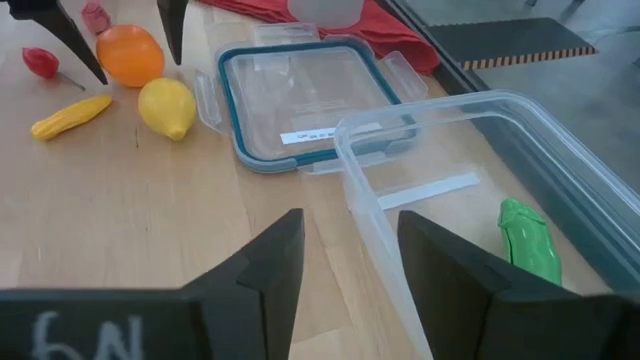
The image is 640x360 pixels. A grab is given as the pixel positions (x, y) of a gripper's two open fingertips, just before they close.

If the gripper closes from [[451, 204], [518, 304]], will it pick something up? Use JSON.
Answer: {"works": false, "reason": "slips"}

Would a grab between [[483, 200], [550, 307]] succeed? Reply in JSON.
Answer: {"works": true}

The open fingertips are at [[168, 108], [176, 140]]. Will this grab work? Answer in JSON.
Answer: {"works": false, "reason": "too_narrow"}

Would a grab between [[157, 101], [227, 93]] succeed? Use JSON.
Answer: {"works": false, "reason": "slips"}

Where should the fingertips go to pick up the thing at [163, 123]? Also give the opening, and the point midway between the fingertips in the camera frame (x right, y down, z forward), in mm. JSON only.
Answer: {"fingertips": [[131, 132], [211, 114]], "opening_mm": 65, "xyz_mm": [-124, -48, 274]}

